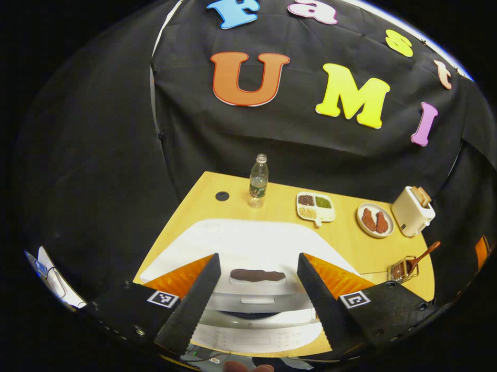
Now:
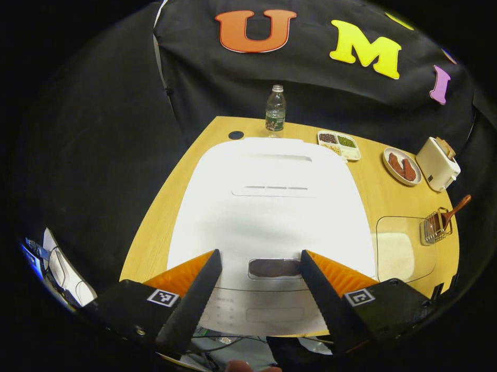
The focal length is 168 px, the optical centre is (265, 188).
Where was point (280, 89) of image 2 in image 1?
[263, 159]
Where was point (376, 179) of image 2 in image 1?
[349, 237]
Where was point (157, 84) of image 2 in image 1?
[151, 129]
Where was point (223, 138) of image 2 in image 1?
[211, 197]
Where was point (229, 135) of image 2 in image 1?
[216, 196]
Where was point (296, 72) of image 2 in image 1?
[281, 129]
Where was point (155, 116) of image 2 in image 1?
[147, 162]
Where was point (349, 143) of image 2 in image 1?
[325, 204]
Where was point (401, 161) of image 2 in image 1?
[375, 215]
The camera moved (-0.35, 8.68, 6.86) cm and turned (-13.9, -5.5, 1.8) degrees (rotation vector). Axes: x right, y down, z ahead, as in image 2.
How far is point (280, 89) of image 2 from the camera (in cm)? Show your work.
Match in image 1: (263, 159)
Lens distortion: too large to triangulate
Depth ≈ 36.1 cm
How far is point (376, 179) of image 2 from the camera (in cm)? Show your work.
Match in image 1: (349, 237)
Lens distortion: too large to triangulate
Depth ≈ 42.3 cm
